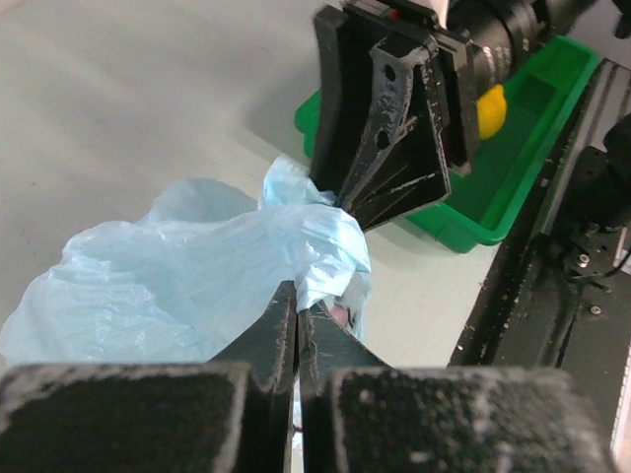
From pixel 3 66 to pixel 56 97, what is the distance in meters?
0.087

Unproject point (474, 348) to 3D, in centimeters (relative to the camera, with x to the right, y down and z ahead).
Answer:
(15.6, 11.0, 42.0)

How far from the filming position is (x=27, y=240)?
15.96 inches

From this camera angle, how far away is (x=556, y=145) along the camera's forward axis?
58.1 centimetres

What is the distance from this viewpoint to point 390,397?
0.108ft

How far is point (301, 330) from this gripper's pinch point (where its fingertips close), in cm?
4.7

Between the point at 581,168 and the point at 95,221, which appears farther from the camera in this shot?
the point at 581,168

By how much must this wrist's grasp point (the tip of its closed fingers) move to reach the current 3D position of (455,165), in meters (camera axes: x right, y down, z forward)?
(0.082, -0.058, 0.085)

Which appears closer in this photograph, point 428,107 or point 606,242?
point 428,107

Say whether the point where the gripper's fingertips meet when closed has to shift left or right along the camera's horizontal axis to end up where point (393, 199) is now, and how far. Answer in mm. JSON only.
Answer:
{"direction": "right", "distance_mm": 50}

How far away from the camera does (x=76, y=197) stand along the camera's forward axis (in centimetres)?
43.6

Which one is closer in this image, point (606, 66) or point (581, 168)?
point (581, 168)

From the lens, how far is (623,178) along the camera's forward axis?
1.406 ft

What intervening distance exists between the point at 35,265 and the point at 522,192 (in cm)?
48.5

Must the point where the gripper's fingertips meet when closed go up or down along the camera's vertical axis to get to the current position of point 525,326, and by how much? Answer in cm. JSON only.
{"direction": "down", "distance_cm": 7.1}

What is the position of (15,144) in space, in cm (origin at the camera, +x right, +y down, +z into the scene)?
(-33.4, -10.2, 45.8)

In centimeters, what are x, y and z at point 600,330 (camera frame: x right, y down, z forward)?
(29.0, 9.6, 43.5)

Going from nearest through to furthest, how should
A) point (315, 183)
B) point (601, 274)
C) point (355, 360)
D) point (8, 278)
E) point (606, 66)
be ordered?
point (355, 360), point (315, 183), point (8, 278), point (601, 274), point (606, 66)

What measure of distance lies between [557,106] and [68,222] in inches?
23.50

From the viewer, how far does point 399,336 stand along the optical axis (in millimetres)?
411

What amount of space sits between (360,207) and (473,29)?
0.103m

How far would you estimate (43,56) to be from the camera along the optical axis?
0.527m

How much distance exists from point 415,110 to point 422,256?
282mm

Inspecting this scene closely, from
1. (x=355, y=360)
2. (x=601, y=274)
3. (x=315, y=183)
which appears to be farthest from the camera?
(x=601, y=274)

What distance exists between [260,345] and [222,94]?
0.502 meters

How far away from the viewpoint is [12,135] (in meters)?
0.463

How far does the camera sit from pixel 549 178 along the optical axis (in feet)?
1.796
